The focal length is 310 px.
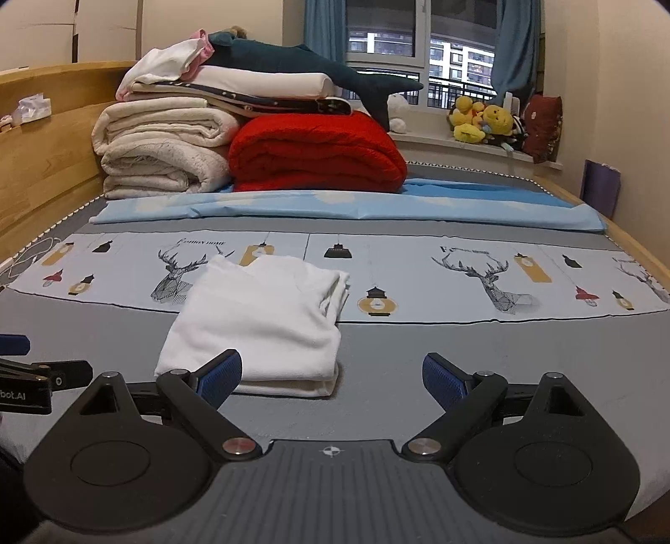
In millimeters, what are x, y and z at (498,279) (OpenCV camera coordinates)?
(331, 13, 580)

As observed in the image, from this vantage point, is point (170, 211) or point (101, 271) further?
point (170, 211)

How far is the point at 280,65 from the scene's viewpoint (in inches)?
37.69

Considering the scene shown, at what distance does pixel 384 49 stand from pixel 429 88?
43.5 centimetres

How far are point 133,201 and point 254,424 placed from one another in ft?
3.083

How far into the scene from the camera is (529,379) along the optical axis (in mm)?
357

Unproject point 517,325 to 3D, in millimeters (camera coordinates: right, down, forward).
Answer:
(304, 87, 458)

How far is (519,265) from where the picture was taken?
0.632 m

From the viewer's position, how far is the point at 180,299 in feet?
1.646

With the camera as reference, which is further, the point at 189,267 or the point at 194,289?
the point at 189,267

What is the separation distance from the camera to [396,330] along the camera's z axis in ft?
1.485

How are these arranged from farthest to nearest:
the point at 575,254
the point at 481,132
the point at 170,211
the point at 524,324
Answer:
the point at 481,132
the point at 170,211
the point at 575,254
the point at 524,324

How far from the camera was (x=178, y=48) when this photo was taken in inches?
33.20

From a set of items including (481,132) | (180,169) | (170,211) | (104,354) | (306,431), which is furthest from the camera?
(481,132)

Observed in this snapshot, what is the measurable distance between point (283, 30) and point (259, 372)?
4.901 ft

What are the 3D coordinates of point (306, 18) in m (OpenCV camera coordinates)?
(-0.175, -1.603, 1.508)

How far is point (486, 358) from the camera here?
39.7cm

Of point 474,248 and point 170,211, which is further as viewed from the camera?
point 170,211

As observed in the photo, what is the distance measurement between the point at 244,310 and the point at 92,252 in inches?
22.80

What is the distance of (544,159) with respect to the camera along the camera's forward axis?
1313mm

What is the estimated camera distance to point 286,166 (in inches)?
37.62

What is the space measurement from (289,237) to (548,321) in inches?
22.58

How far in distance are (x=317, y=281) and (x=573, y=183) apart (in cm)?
155.7
